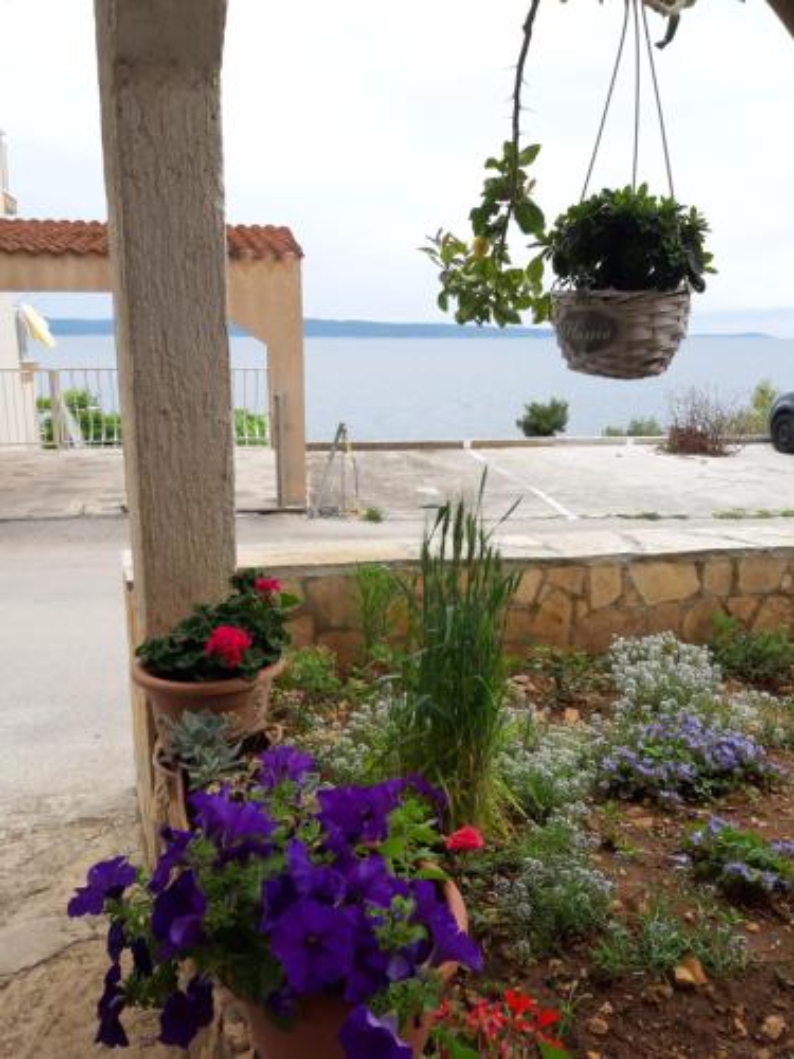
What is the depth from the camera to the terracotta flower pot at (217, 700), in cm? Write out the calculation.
Opposite edges: (132, 665), (284, 665)
Real span parallel to the image plane ≈ 33.8 cm
Apparent span = 284 − 132 = 152 px
Focal length ≈ 910 px
Depth = focal length × real span / apparent span = 910 × 33.8 / 152 = 202.4 cm
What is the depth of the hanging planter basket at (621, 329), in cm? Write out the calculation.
Opposite edges: (553, 330), (688, 328)
Real span parallel to the image plane ≈ 27.6 cm
Apparent span = √((688 − 553)² + (330 − 328)²) = 135 px
Depth = focal length × real span / apparent span = 910 × 27.6 / 135 = 186.0 cm
